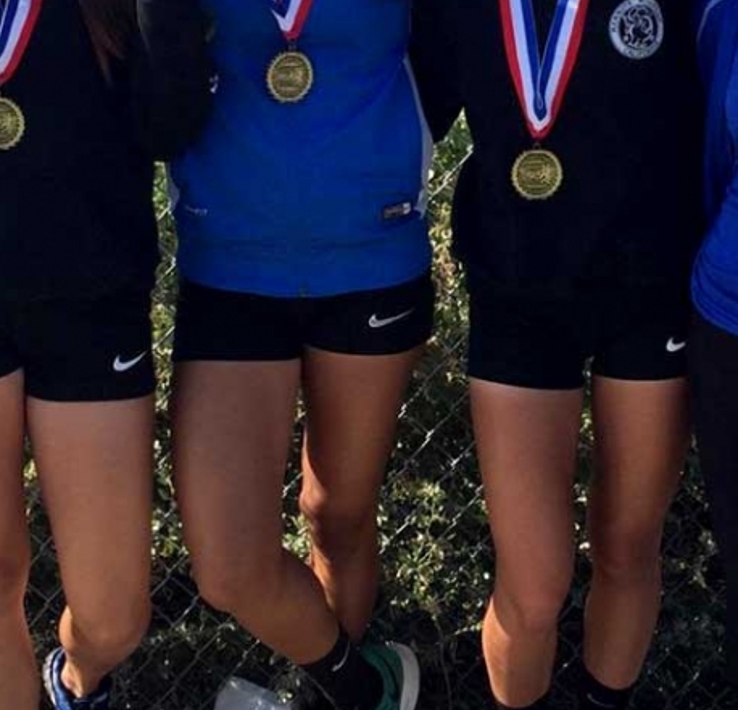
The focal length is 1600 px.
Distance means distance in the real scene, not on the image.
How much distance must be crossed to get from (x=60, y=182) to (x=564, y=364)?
3.10ft

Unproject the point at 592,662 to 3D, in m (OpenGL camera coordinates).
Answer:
(0.44, -0.61, -3.19)

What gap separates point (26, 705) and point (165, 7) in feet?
4.33

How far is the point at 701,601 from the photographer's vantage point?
369 cm

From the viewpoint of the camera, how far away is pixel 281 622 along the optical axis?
10.1 ft

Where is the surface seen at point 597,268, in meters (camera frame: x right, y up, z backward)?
(0.40, 0.15, -2.77)

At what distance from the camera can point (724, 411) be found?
2.72m

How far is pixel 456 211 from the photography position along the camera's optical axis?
2.96m

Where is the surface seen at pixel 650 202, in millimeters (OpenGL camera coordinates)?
(490, 267, -2764)

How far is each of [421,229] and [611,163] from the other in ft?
1.30

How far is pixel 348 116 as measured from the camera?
2.78 metres

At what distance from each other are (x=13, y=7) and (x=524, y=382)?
109 centimetres

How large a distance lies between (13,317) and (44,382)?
0.13 meters

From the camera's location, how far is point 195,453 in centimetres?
293

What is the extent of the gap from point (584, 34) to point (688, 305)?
517 millimetres

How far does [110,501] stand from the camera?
2.84 metres

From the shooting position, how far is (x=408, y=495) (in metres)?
3.68

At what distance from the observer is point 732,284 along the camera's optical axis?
2677 mm
